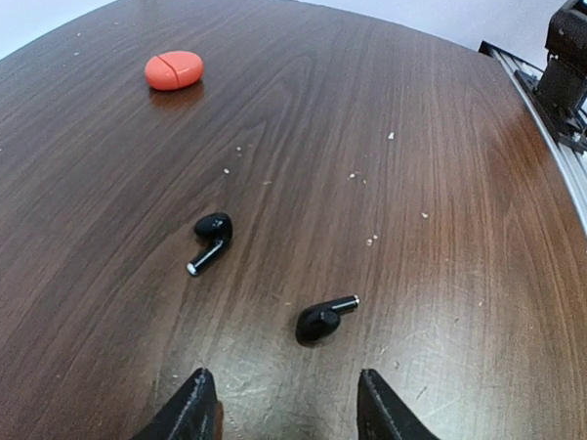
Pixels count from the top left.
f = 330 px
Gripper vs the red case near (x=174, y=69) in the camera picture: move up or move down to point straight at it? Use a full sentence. For pointing at the red case, the required shift in the wrist image is up.
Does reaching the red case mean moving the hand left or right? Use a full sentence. In the photo, the red case is found to the left of the gripper.
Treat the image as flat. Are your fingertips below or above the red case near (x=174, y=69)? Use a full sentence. The fingertips appear below the red case near (x=174, y=69) in the image.
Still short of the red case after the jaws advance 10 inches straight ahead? No.
